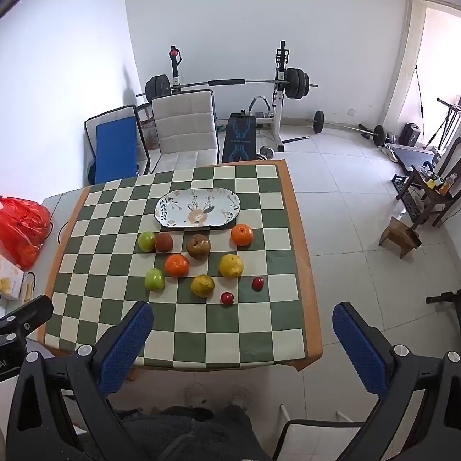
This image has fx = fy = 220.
- Ignore everything else; how wide is the yellow lemon at 230,268?
A. 0.06 m
B. 0.04 m
- A. 0.06 m
- Longest visible extent of the oval patterned plate?
A. 0.28 m
B. 0.53 m
C. 1.01 m
D. 1.94 m
- A. 0.28 m
- Say how far the yellow lemon at 230,268 is from the blue board at 116,136.
A. 1.17 m
B. 2.47 m
- A. 1.17 m
